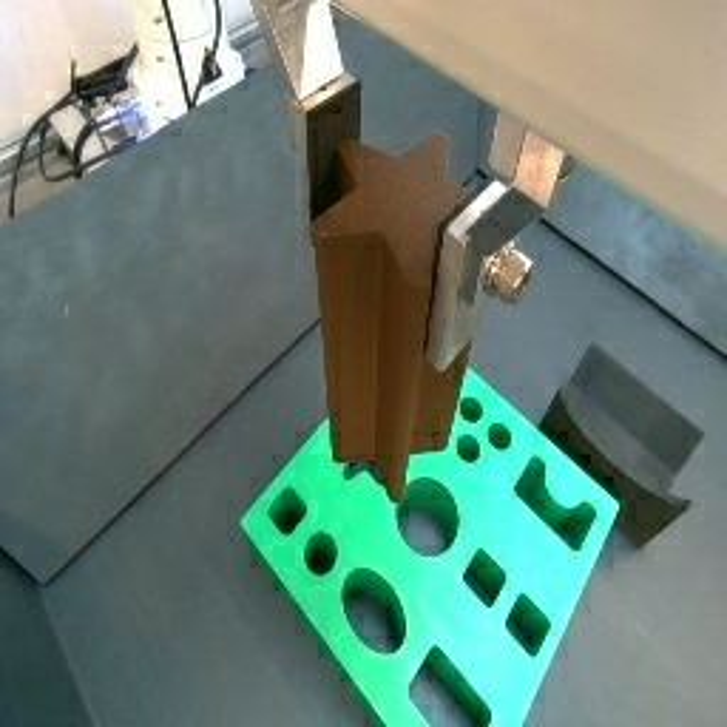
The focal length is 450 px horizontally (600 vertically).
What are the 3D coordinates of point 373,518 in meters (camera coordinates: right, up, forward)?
(0.015, -0.093, 0.364)

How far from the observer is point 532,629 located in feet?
1.148

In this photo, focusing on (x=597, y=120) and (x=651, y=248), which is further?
(x=651, y=248)

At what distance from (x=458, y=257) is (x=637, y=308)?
1.760ft

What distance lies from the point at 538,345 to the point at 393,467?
15.52 inches

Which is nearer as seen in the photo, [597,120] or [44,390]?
[597,120]

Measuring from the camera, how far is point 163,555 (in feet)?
1.294

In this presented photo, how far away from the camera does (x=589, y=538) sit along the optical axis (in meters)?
0.358

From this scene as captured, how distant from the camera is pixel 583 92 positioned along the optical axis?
0.064m

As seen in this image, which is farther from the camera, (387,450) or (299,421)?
(299,421)

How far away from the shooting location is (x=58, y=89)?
689mm

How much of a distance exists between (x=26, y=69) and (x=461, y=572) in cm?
79.0

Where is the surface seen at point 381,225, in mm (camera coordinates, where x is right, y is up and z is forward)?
(7, 29, 122)

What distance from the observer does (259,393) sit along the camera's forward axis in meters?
0.474

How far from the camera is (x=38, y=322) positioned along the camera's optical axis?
1.157ft

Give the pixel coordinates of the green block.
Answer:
(430, 558)

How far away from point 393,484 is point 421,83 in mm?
455

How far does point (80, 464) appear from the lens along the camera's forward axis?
0.385m
